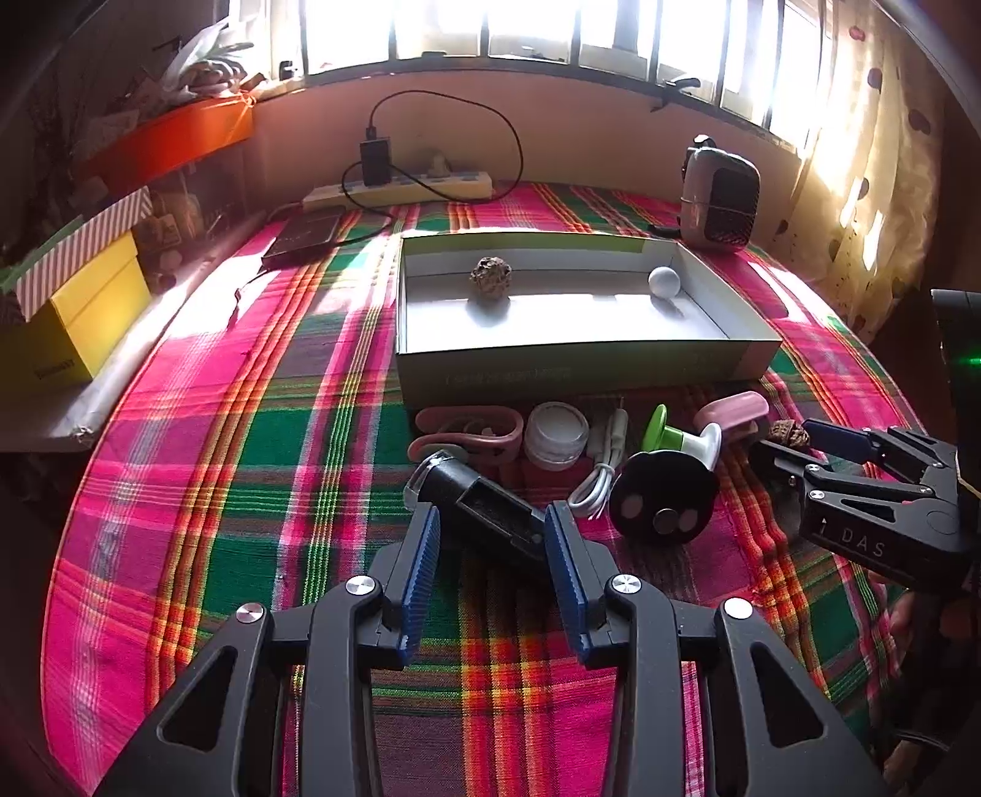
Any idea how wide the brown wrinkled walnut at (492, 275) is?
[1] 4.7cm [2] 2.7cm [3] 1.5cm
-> [2]
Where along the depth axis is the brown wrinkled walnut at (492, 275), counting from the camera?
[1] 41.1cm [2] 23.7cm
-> [2]
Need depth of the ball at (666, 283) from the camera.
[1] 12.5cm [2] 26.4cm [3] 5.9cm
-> [2]
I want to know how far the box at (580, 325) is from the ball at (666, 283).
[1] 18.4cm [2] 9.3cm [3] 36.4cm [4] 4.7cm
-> [2]
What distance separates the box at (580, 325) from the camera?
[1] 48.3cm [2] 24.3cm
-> [2]
